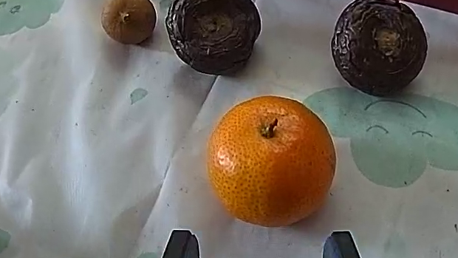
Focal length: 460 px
If the small brown round fruit located at (128, 15) and the small round orange mandarin located at (272, 155) were both pushed rightward across the camera's view, which of the small brown round fruit located at (128, 15) or the small round orange mandarin located at (272, 155) would be in the lead?
=> The small round orange mandarin.
A vertical line starts at the photo's centre and slides sideways. To reach a side edge without ever crossing the small brown round fruit located at (128, 15), which way should it slide, right or left?
=> Right.
